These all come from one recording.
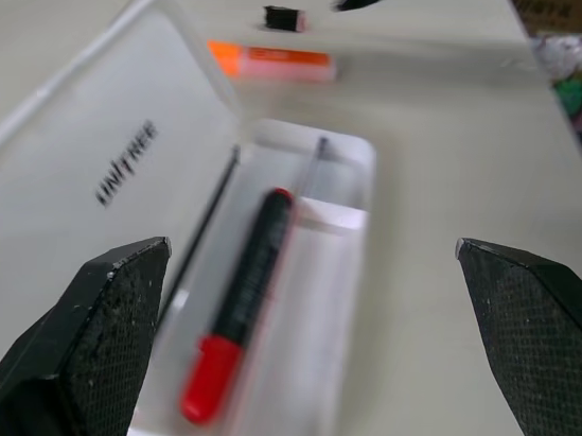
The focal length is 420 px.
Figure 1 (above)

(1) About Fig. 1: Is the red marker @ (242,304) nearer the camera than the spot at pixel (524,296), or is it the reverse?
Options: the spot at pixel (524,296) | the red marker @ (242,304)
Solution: the spot at pixel (524,296)
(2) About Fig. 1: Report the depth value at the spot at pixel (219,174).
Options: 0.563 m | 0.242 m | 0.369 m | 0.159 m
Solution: 0.242 m
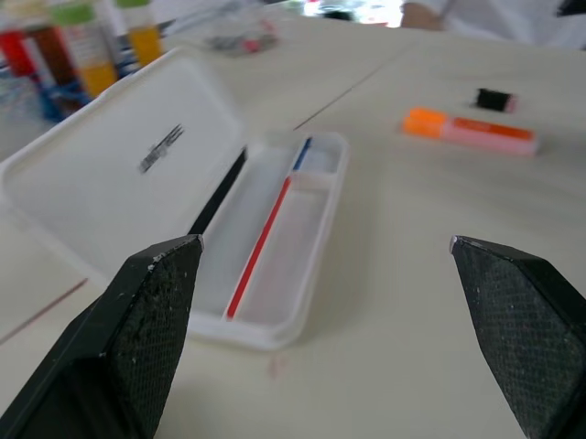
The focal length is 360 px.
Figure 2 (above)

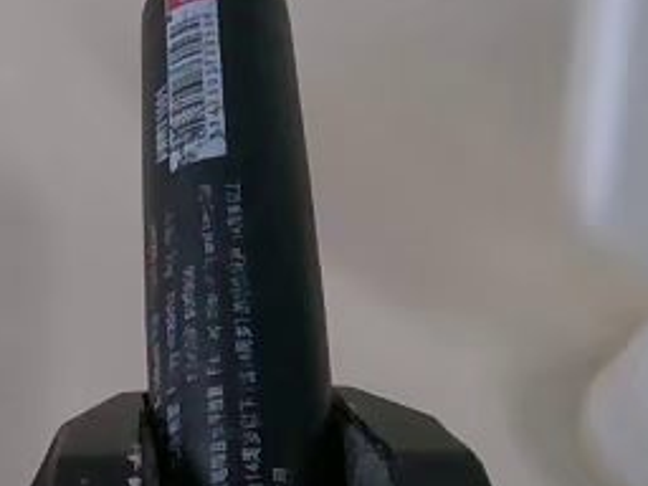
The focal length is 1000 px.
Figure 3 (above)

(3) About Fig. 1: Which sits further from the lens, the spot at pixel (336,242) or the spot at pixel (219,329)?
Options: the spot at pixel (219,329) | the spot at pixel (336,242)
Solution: the spot at pixel (336,242)
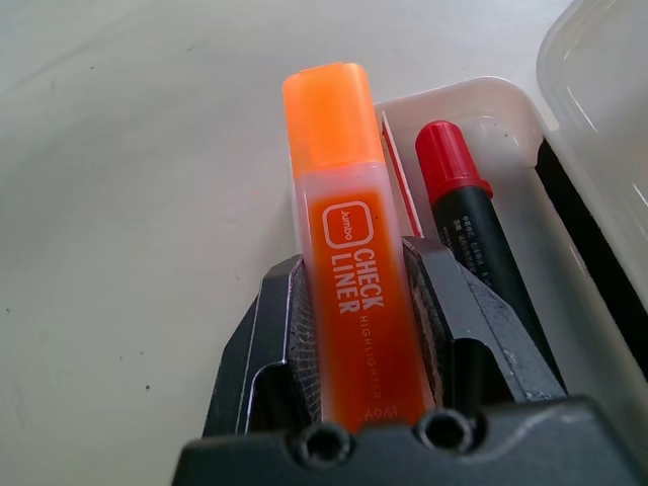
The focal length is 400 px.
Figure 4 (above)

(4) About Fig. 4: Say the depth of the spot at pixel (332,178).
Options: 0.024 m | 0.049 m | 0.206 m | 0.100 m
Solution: 0.100 m
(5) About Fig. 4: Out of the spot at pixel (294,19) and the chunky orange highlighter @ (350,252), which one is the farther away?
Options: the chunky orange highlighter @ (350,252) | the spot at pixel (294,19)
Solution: the spot at pixel (294,19)
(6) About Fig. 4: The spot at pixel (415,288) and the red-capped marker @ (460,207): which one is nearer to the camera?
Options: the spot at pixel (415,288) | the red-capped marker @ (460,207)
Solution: the spot at pixel (415,288)
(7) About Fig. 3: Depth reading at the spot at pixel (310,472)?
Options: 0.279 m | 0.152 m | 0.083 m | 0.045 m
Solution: 0.083 m
